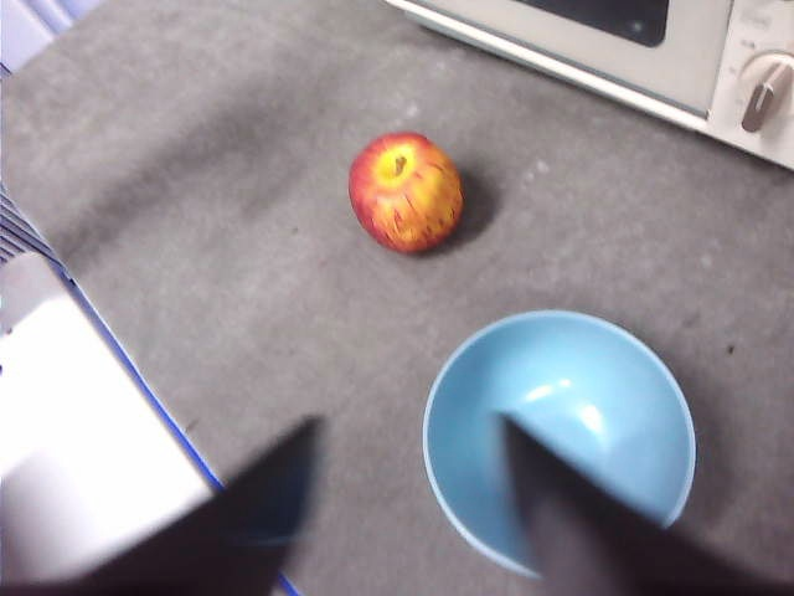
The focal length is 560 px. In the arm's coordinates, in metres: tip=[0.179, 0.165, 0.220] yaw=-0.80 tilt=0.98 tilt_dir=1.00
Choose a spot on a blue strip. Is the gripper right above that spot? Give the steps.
Blue strip: at (150, 397)
Where the gripper would land: (525, 560)
Gap right in the picture ≈ -0.248 m
Gap up in the picture ≈ 0.108 m
Picture right, in the arm's axes = (cos(yaw), sin(yaw)) = (cos(-0.80), sin(-0.80)) = (0.697, -0.717)
Picture up, in the arm's axes = (-sin(yaw), cos(yaw)) = (0.717, 0.697)
Move = gap right · picture right + gap up · picture up = -0.248 · (0.697, -0.717) + 0.108 · (0.717, 0.697) = (-0.095, 0.253) m
New position = tip + move = (0.179, 0.165) + (-0.095, 0.253) = (0.084, 0.418) m
Length of the move = √((-0.095)² + 0.253²) = 0.270 m
Lined up (within 0.02 m)? 0.270 ≥ 0.02, so no
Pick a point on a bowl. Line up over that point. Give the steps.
Bowl: at (558, 435)
Where the gripper would land: (525, 560)
Gap right in the picture ≈ 0.025 m
Gap up in the picture ≈ 0.061 m
Picture right, in the arm's axes = (cos(yaw), sin(yaw)) = (cos(-0.80), sin(-0.80)) = (0.697, -0.717)
Picture up, in the arm's axes = (-sin(yaw), cos(yaw)) = (0.717, 0.697)
Move = gap right · picture right + gap up · picture up = 0.025 · (0.697, -0.717) + 0.061 · (0.717, 0.697) = (0.061, 0.025) m
New position = tip + move = (0.179, 0.165) + (0.061, 0.025) = (0.240, 0.190) m
Length of the move = √(0.061² + 0.025²) = 0.066 m
Lined up already (within 0.02 m)? 0.066 ≥ 0.02, so no
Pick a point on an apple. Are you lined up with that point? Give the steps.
Apple: at (406, 191)
Where the gripper would land: (525, 560)
Gap right in the picture ≈ -0.044 m
Gap up in the picture ≈ 0.197 m
Picture right, in the arm's axes = (cos(yaw), sin(yaw)) = (cos(-0.80), sin(-0.80)) = (0.697, -0.717)
Picture up, in the arm's axes = (-sin(yaw), cos(yaw)) = (0.717, 0.697)
Move = gap right · picture right + gap up · picture up = -0.044 · (0.697, -0.717) + 0.197 · (0.717, 0.697) = (0.111, 0.169) m
New position = tip + move = (0.179, 0.165) + (0.111, 0.169) = (0.290, 0.334) m
Length of the move = √(0.111² + 0.169²) = 0.202 m
Lined up (within 0.02 m)? 0.202 ≥ 0.02, so no
